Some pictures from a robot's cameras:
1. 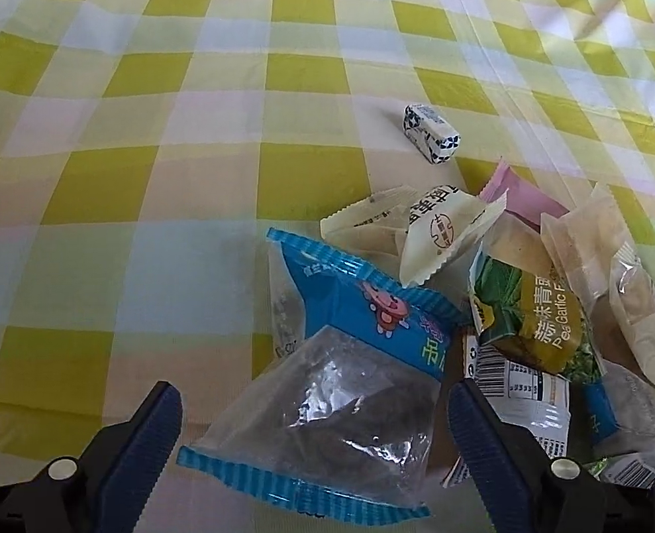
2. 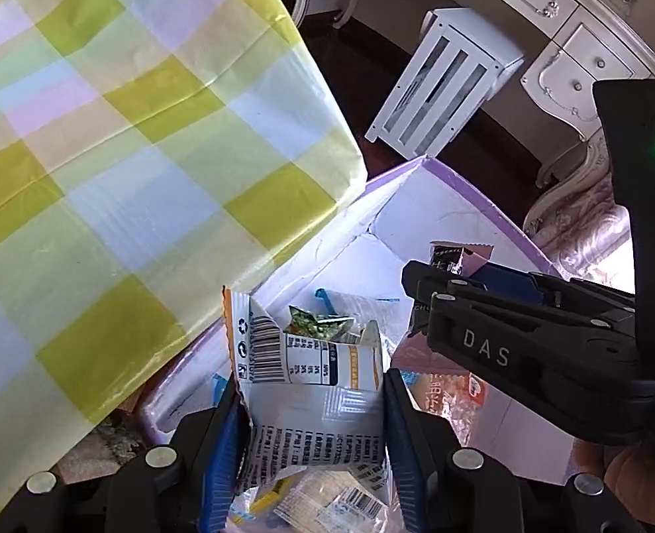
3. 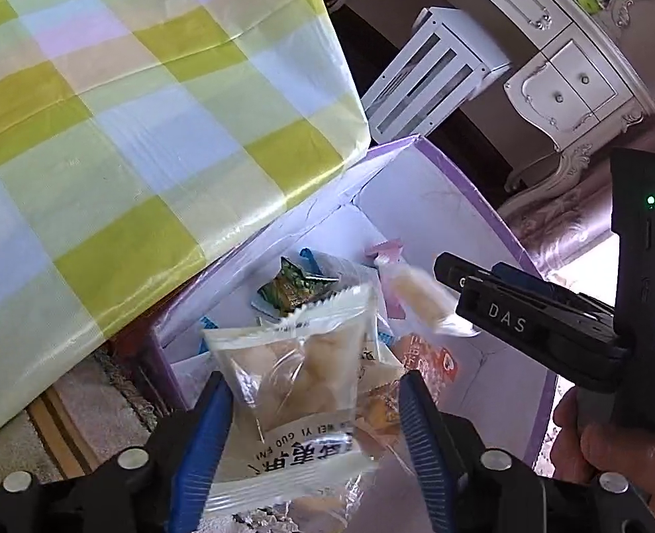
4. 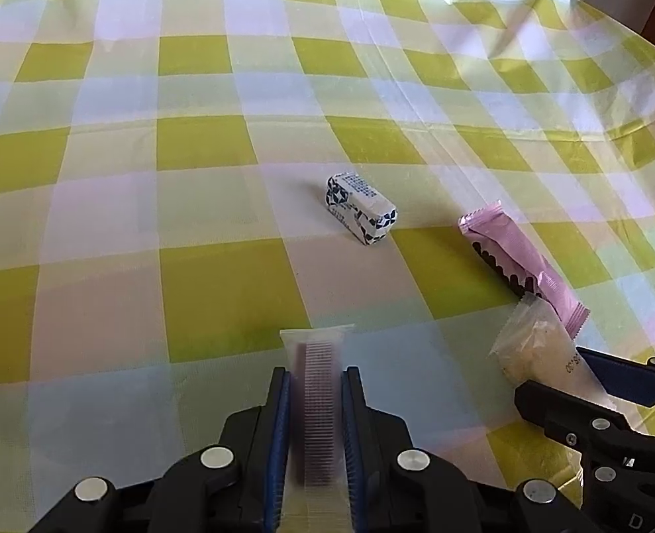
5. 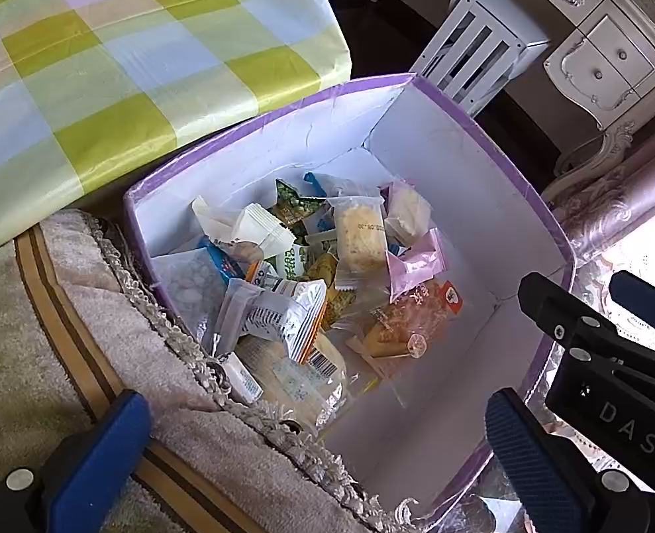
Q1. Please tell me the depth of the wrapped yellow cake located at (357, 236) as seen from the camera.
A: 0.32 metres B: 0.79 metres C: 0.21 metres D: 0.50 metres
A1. A

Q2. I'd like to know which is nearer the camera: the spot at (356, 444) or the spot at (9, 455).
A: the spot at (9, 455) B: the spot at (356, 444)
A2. A

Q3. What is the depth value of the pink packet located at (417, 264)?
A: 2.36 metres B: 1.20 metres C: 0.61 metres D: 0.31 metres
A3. D

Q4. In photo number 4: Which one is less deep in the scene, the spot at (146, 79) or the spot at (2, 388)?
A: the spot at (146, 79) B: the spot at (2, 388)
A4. B

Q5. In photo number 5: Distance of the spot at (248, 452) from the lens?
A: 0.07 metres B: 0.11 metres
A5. B

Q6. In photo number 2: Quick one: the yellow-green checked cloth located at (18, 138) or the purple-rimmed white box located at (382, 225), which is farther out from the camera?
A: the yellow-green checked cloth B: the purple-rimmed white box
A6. B

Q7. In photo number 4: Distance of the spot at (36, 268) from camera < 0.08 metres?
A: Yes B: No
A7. B

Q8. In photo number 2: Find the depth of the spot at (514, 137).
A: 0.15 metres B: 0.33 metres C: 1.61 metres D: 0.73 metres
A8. C

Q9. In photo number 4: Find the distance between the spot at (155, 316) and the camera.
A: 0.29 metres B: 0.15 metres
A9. B

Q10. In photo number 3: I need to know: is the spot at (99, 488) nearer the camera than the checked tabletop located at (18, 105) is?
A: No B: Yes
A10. B

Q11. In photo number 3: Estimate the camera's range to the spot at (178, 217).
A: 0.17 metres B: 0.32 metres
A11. A

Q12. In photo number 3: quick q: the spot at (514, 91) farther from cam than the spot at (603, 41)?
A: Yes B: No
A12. A

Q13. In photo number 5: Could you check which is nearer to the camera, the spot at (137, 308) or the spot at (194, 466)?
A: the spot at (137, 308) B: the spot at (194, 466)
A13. B

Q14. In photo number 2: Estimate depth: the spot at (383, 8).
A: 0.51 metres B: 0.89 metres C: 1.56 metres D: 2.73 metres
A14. C

